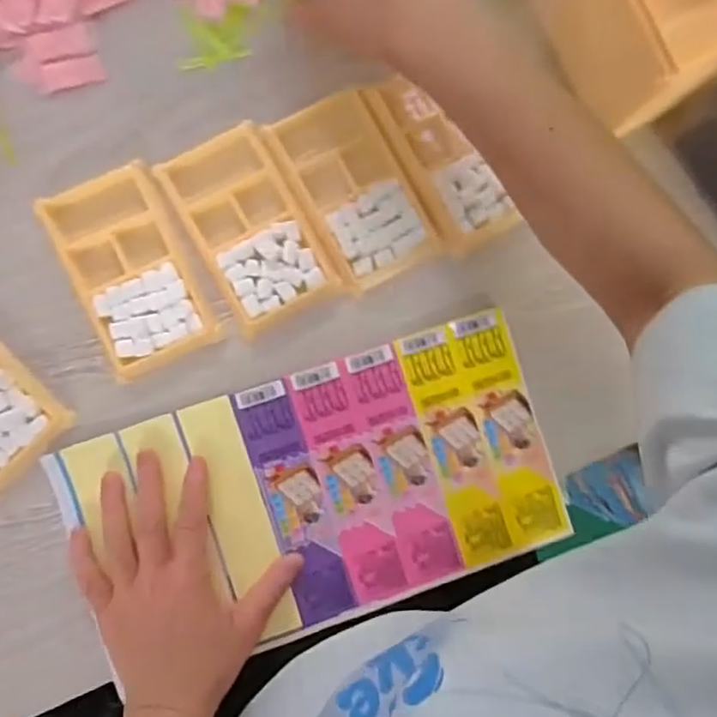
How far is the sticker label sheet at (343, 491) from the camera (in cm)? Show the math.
Endpoints: (63, 522), (520, 371)
True span ~ 34.0 cm
Span in pixels = sqrt((520 - 63)**2 + (522 - 371)**2) = 481 px
Focal length ~ 630 px
Depth = focal length * true span / span in pixels = 630 * 34.0 / 481 = 44.5 cm
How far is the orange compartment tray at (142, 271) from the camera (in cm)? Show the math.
Endpoints: (90, 179), (173, 360)
True span ~ 13.7 cm
Span in pixels = sqrt((173 - 90)**2 + (360 - 179)**2) = 199 px
Depth = focal length * true span / span in pixels = 630 * 13.7 / 199 = 43.4 cm
